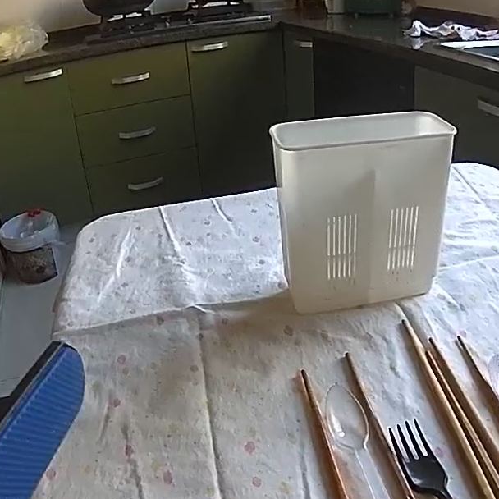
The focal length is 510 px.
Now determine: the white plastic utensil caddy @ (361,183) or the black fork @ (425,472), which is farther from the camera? The white plastic utensil caddy.
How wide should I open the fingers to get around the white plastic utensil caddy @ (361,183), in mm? ~139 mm.
